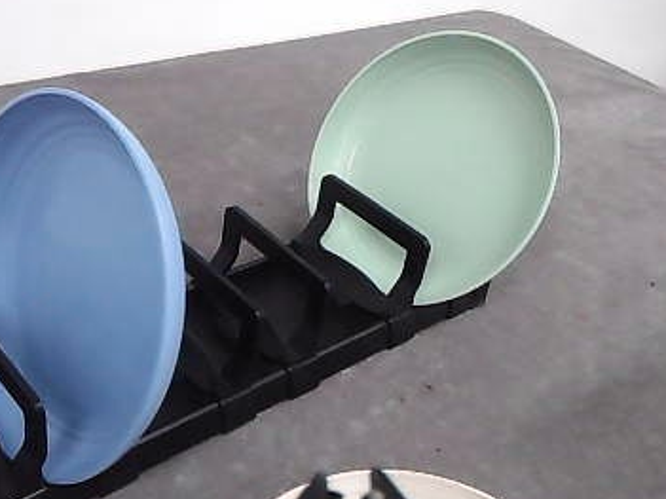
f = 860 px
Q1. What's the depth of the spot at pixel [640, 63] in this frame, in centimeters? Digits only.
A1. 160.5

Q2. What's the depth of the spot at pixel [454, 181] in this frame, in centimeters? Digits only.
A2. 63.1

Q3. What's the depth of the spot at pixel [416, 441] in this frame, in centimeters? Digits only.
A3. 52.6

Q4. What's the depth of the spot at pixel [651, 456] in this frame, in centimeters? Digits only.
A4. 54.2

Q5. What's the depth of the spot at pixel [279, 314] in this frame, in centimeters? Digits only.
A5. 57.6

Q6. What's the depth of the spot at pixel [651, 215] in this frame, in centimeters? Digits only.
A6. 80.1

